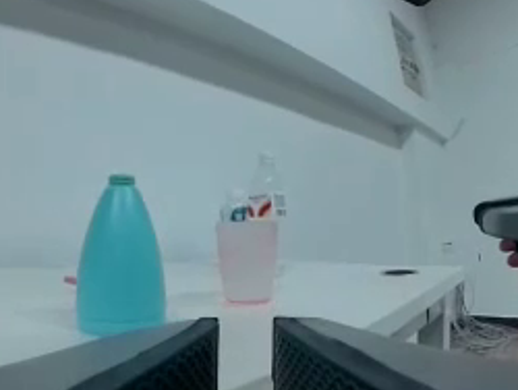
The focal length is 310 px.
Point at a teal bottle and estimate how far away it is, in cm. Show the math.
Pixel: (121, 254)
Edge pixels: (78, 257), (159, 253)
Apparent size = sqrt((159 - 78)^2 + (257 - 253)^2) = 81 px
Real size ≈ 7.1 cm
Depth = focal length * real size / apparent size = 310 * 7.1 / 81 = 27.2 cm
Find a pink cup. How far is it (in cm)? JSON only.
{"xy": [247, 258], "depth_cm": 35.0}
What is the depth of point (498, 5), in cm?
189.1
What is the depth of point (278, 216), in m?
0.551
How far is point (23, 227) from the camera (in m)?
0.603
